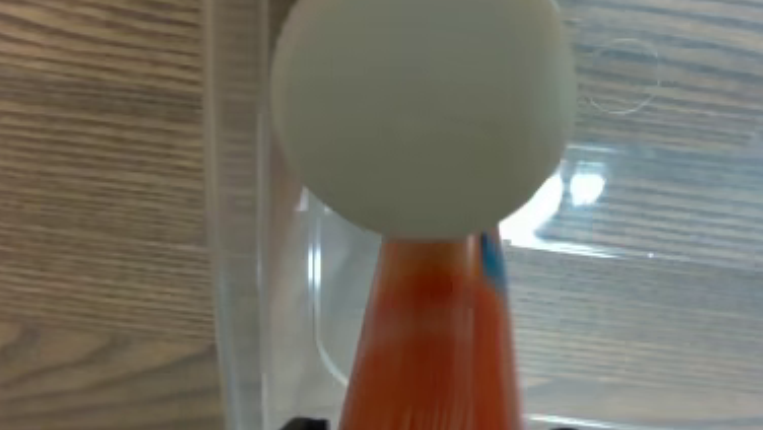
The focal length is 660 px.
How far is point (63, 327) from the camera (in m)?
0.225
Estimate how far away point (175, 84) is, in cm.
18.1
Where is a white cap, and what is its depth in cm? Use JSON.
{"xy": [423, 63], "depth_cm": 5.8}
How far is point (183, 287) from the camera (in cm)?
21.5
